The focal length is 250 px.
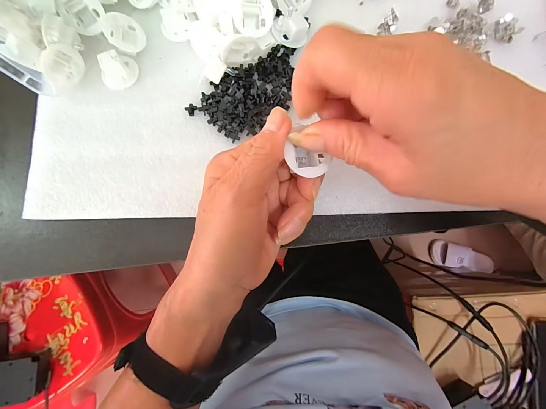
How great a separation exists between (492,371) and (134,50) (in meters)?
0.712

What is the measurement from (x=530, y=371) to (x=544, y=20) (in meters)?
0.546

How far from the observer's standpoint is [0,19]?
7.17 inches

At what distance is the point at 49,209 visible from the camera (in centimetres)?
21.4

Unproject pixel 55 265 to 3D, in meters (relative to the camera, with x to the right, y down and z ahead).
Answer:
(-0.190, 0.053, 0.219)

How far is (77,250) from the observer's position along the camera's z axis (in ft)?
0.716

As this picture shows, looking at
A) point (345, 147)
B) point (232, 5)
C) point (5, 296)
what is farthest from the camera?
point (5, 296)

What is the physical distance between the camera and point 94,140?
21.9 centimetres

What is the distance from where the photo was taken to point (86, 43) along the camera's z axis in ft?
0.721

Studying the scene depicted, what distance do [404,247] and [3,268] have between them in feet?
3.625

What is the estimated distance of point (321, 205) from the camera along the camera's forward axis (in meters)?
0.210

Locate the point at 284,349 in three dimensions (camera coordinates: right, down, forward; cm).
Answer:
(1.3, 15.7, 27.1)

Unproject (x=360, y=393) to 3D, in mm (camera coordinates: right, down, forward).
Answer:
(83, 181, 240)

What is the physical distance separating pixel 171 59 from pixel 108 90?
0.063 metres

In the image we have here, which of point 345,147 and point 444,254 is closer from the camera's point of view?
point 345,147

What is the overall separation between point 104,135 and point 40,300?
531mm

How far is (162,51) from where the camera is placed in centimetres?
23.2

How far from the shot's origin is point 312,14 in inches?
9.10

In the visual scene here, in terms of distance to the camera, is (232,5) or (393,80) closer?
(393,80)

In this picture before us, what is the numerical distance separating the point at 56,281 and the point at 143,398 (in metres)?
0.533

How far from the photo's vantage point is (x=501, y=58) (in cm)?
22.8

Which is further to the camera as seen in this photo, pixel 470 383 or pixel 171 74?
pixel 470 383

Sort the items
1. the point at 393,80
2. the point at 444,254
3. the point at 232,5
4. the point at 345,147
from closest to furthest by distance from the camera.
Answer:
1. the point at 393,80
2. the point at 345,147
3. the point at 232,5
4. the point at 444,254
